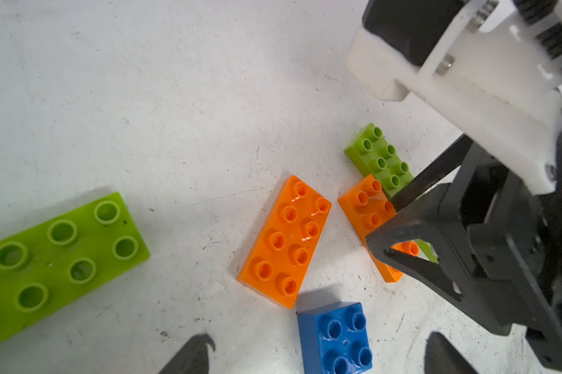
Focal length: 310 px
- Moving sideways at a steady speed, the lime-green brick @ [3, 286] would exit the picture slowest by heading which way, left or right?
- Right.
- To approach the orange brick @ [275, 269] from the side away from the lime-green brick @ [3, 286], do I come in from the left or right, in the camera view?
- Right.
- If a ripple spread out evenly in all directions from the camera, which object would it pass first, the orange brick @ [275, 269] or the lime-green brick @ [3, 286]?
- The lime-green brick.
- Does the lime-green brick @ [3, 286] fail to be farther from the camera than the orange brick @ [275, 269]?
- Yes.
